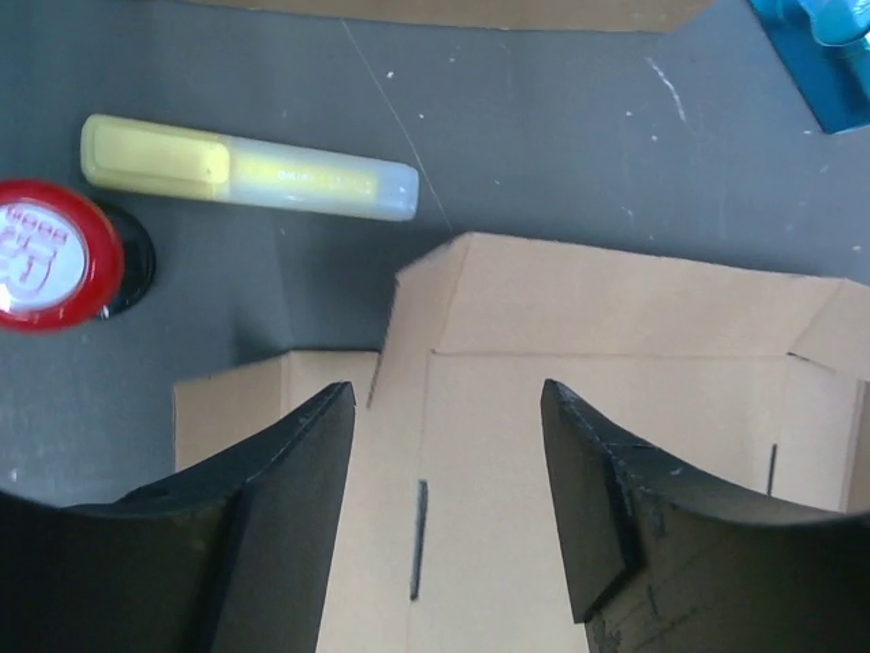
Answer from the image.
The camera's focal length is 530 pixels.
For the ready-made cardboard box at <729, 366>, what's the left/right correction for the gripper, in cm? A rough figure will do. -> right 18cm
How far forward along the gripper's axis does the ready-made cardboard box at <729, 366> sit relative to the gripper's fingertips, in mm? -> 112mm
